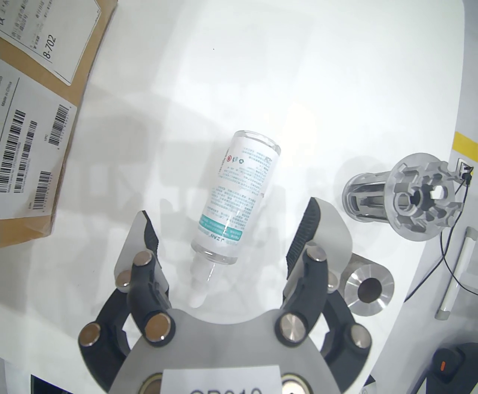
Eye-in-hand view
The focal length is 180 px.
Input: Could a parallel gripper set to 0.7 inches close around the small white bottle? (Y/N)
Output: N
